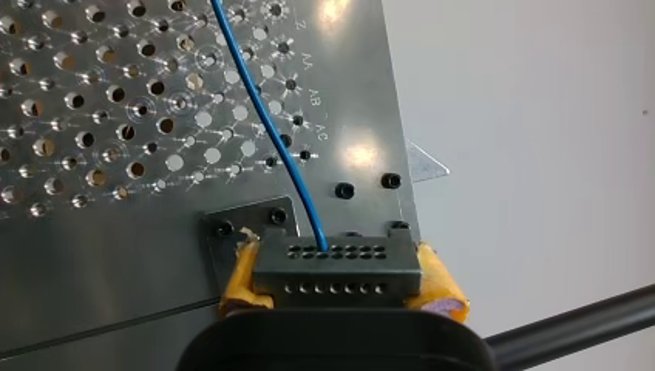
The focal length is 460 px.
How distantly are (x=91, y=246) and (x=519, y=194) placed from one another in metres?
0.274

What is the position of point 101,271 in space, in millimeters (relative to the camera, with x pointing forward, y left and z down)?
(245, 120, 38)

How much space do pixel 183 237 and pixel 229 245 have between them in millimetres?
25

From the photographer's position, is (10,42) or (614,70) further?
(614,70)

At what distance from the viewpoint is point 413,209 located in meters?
0.282

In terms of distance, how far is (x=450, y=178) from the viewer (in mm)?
315

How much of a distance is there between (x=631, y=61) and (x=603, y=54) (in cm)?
2.5

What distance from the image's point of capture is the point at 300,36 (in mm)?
257

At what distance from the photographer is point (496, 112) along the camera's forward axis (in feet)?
1.038

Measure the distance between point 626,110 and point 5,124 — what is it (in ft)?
1.293

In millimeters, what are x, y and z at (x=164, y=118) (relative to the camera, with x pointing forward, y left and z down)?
(245, 87, -42)

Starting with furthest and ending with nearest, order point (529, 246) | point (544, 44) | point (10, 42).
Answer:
1. point (529, 246)
2. point (544, 44)
3. point (10, 42)

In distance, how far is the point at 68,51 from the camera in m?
0.232

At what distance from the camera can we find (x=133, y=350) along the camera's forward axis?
25.2 cm

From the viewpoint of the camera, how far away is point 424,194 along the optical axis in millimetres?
311

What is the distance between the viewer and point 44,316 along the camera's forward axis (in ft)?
0.790

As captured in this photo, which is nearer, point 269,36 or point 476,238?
point 269,36
